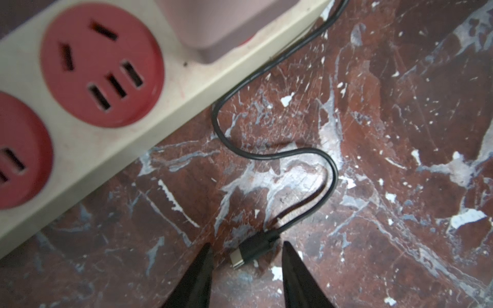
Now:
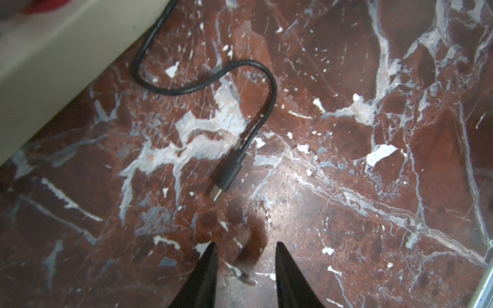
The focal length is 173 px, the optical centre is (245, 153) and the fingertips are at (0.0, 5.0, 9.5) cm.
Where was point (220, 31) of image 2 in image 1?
[339, 67]
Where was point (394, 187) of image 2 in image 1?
[472, 255]
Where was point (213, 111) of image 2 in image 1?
[314, 145]
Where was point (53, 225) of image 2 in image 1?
[160, 222]
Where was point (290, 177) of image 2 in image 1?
[371, 223]
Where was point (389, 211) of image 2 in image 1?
[461, 277]
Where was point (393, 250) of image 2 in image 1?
out of view
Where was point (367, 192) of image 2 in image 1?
[443, 253]
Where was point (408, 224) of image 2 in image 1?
[477, 295]
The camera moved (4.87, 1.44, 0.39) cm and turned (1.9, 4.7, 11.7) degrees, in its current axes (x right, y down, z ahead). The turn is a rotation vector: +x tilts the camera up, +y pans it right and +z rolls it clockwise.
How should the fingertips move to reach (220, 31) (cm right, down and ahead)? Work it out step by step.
Match in image 1: (339, 67)
Lens distortion: small
With the camera's turn undone = (339, 67) rotated by (-1.9, -4.7, -11.7) degrees = (303, 62)
Disparity in x = 303 - 220 = 83 px
Pixels from centre = 303 - 245 = 58 px
Depth = (focal length * move right - pixels from centre * move ahead) / disparity = (173 * 4.87 - 58 * 0.39) / 83 = (842.51 - 22.62) / 83 = 819.89 / 83 = 9.9 cm
Right of the camera ~ -1.4 cm
Down from the camera ~ -6.5 cm
Offset = (right, down, depth) - fingertips = (-1.4, -6.5, 9.9) - (0.0, 5.0, 9.5) = (-1.4, -11.5, 0.4) cm
Between the fingers? no
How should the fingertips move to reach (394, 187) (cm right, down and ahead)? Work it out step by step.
Match in image 1: (472, 255)
Lens distortion: small
With the camera's turn undone = (472, 255) rotated by (-1.9, -4.7, -11.7) degrees = (454, 209)
Disparity in x = 454 - 394 = 60 px
Pixels from centre = 454 - 245 = 209 px
Depth = (focal length * move right - pixels from centre * move ahead) / disparity = (173 * 4.87 - 209 * 0.39) / 60 = (842.51 - 81.51) / 60 = 761 / 60 = 12.7 cm
Right of the camera = (x - centre x) * depth / focal length = (394 - 245) * 12.7 / 173 = 10.9 cm
Down from the camera = (y - centre y) * depth / focal length = (187 - 153) * 12.7 / 173 = 2.5 cm
Offset = (right, down, depth) - fingertips = (10.9, 2.5, 12.7) - (0.0, 5.0, 9.5) = (10.9, -2.5, 3.2) cm
Between the fingers? no
